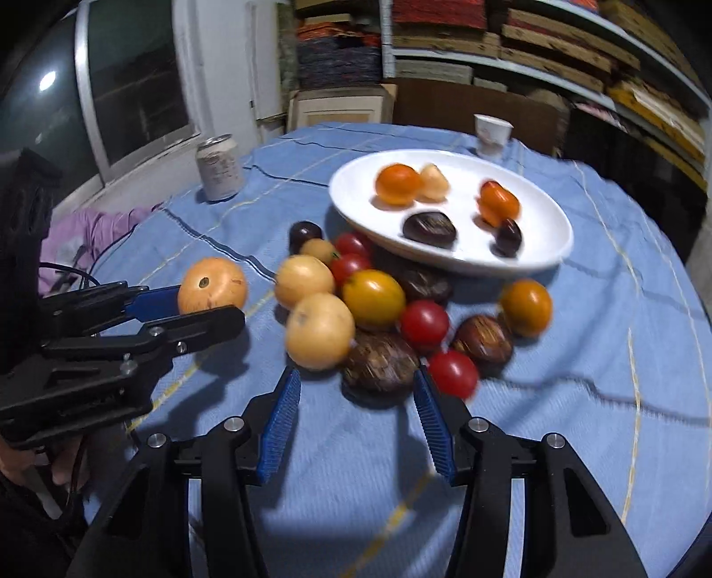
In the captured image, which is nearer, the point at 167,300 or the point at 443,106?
the point at 167,300

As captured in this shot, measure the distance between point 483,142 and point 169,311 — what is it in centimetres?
55.3

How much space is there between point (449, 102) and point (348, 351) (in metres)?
1.398

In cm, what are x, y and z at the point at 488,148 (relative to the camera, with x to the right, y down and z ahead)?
(25.1, -29.8, 42.2)

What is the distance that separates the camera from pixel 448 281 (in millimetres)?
181

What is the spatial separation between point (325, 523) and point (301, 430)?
53 millimetres

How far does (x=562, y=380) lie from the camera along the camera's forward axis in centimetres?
14.0

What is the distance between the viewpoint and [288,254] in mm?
241

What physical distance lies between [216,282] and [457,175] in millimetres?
327

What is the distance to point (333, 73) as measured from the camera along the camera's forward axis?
3.904 ft

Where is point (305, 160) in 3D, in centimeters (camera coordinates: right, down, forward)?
(-9.2, -24.9, 42.6)

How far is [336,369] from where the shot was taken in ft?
0.527

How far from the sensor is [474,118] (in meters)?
1.007

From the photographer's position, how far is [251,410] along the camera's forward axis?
0.085 metres

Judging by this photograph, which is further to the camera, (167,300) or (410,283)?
(410,283)

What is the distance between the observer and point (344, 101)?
118.0 cm

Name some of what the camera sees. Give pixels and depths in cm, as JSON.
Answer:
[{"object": "dark wrinkled fruit", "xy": [381, 365], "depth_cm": 13.8}]

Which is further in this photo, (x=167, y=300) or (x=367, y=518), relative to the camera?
(x=167, y=300)
